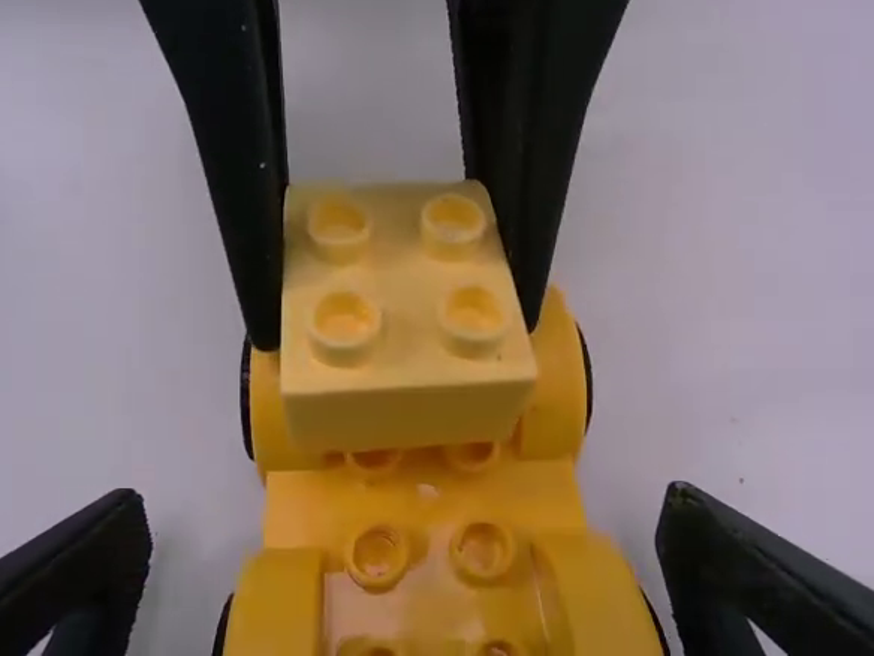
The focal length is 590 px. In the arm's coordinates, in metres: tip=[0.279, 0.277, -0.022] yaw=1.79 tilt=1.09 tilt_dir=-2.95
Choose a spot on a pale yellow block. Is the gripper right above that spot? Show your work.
Pale yellow block: pixel (409, 289)
Going straight down, the gripper lands at: (401, 518)
Error right in the picture ~ 0.001 m
Error up in the picture ~ 0.021 m
Picture right, in the arm's axes = (cos(yaw), sin(yaw)) = (cos(1.79), sin(1.79)) = (-0.217, 0.976)
Picture up, in the arm's axes = (-sin(yaw), cos(yaw)) = (-0.976, -0.217)
Move = error right * picture right + error up * picture up = 0.001 * (-0.217, 0.976) + 0.021 * (-0.976, -0.217) = (-0.021, -0.004) m
Goal = tip + move = (0.279, 0.277) + (-0.021, -0.004) = (0.258, 0.273) m
Distance to move = sqrt((-0.021)**2 + (-0.004)**2) = 0.021 m
Lined up (within 0.02 m)? 0.021 >= 0.02, so no
